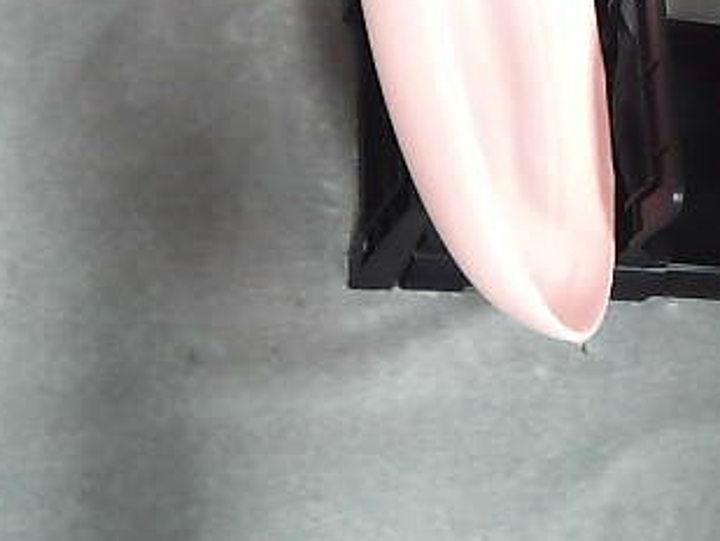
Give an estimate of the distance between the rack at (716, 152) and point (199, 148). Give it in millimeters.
~203 mm.
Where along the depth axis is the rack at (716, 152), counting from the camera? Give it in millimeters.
~423 mm.
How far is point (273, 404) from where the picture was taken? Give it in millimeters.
~360 mm.
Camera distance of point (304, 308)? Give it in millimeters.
~374 mm.
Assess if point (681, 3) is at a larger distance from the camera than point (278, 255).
Yes.
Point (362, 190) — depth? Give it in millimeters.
~392 mm.
